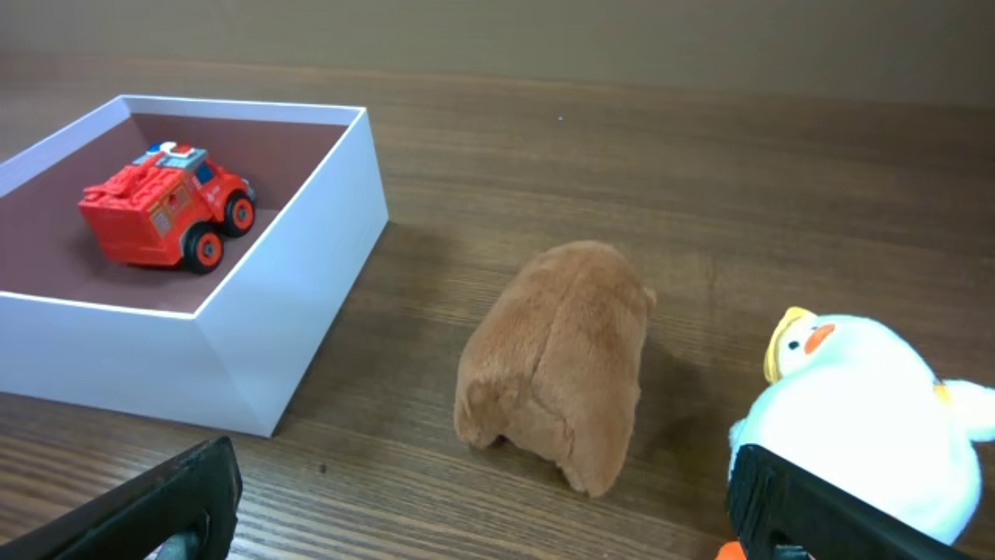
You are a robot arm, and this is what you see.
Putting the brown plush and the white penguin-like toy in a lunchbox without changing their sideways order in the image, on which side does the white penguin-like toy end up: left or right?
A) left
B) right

B

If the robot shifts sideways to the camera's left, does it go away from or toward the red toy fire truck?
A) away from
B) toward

B

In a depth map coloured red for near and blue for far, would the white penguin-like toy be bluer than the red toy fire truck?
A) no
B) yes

A

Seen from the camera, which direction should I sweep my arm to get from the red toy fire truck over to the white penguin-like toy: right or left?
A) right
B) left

A

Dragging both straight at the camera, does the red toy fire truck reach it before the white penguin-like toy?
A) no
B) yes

A

